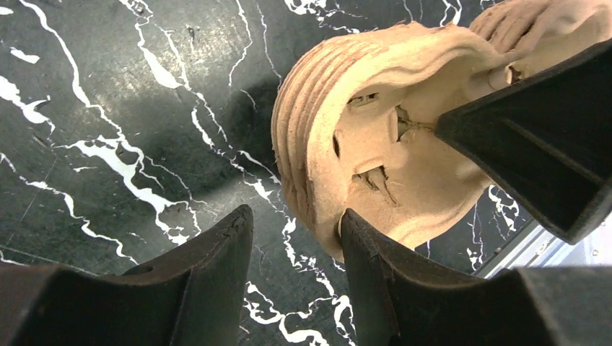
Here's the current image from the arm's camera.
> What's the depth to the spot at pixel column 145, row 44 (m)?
That's 0.180m.
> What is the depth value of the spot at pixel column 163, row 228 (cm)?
It's 20.6cm away.
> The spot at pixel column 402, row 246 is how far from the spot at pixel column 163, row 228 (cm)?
It comes to 16.5cm.
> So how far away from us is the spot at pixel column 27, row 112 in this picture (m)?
0.164m.
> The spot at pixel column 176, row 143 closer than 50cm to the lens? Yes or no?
Yes.
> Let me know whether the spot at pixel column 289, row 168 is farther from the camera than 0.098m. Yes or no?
Yes.
